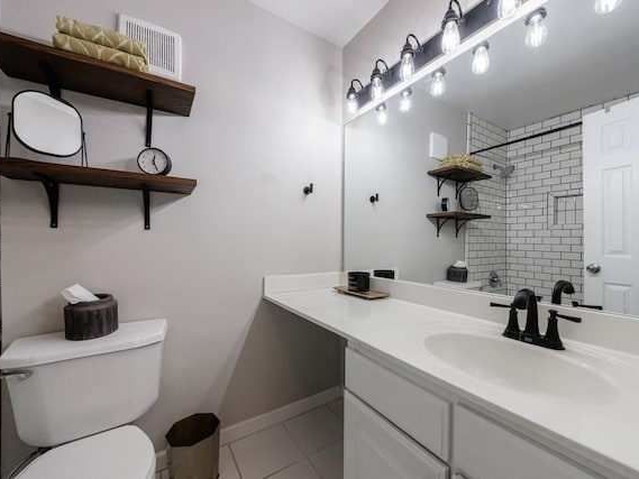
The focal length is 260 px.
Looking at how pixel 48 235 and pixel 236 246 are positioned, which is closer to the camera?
pixel 48 235

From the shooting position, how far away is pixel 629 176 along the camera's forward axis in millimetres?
779

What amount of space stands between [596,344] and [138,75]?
1.83 metres

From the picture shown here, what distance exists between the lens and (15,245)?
1.03 meters

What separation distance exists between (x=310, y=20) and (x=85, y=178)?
1.48m

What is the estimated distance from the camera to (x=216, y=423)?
1.31 meters

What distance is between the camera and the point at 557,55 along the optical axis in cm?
93

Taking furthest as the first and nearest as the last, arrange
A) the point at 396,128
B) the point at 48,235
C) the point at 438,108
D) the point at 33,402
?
the point at 396,128 > the point at 438,108 > the point at 48,235 > the point at 33,402

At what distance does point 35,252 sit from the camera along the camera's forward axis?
106 centimetres

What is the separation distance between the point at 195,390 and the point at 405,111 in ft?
6.12

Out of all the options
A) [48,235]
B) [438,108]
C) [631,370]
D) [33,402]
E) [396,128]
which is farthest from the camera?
[396,128]

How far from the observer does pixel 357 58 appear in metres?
1.71

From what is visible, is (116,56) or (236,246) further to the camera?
(236,246)

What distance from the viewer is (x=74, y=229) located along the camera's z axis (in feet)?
3.66

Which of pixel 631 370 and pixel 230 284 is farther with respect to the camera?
pixel 230 284

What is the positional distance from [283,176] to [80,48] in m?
0.95

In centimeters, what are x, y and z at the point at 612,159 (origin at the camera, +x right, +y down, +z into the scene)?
(93, -25, 81)

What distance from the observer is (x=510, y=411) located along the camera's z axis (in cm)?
49

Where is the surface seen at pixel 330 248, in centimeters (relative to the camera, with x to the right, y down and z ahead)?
(8, 6, 178)

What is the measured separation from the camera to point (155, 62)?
1230 mm

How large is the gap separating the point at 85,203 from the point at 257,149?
81cm

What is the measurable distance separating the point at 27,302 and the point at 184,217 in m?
0.64

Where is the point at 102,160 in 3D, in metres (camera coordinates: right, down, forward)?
(-0.92, -0.33, 1.15)
